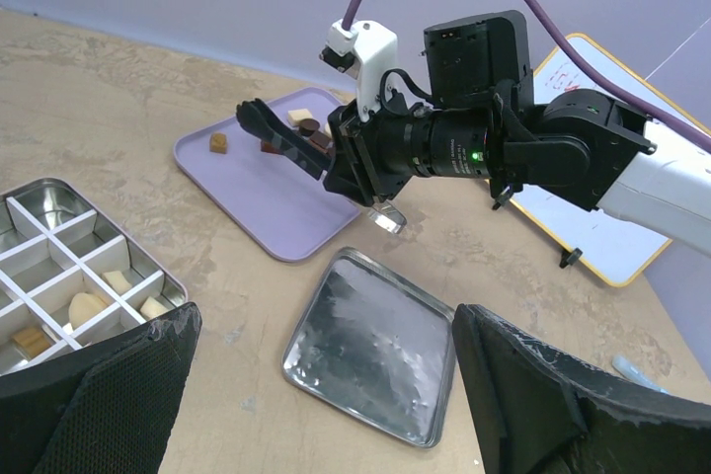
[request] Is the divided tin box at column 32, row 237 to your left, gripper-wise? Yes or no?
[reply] Yes.
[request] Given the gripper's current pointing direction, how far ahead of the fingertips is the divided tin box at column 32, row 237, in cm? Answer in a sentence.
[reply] Counting only the direction the gripper points, the divided tin box at column 32, row 237 is ahead of the jaw tips by 17 cm.
